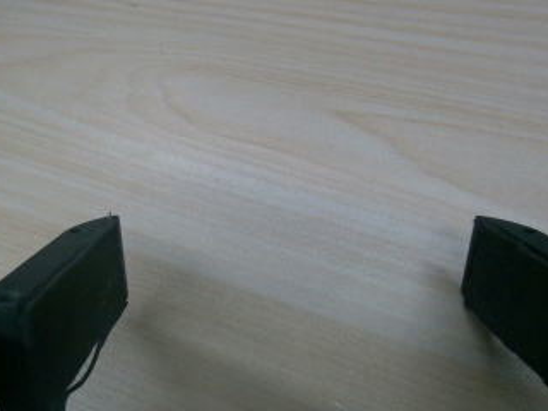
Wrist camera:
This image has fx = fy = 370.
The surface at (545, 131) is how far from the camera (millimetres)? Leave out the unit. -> 128
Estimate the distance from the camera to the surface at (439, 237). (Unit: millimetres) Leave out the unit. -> 111
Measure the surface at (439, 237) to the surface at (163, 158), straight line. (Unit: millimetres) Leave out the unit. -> 92
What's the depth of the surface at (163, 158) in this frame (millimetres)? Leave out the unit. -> 128
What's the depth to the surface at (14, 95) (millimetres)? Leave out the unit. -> 146
